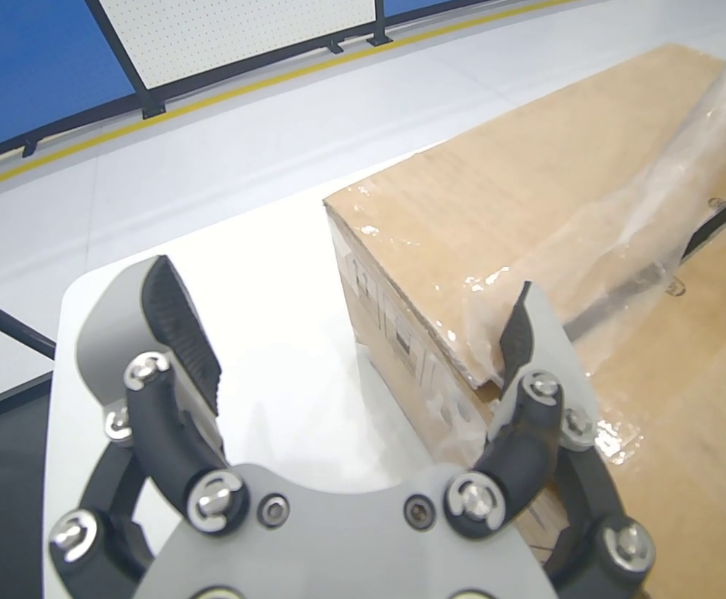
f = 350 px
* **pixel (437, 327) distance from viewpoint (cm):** 12.7
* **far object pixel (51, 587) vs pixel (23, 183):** pixel (23, 183)
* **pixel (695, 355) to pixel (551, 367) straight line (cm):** 6.3
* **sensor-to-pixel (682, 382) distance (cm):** 10.7
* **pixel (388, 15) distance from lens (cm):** 199.7
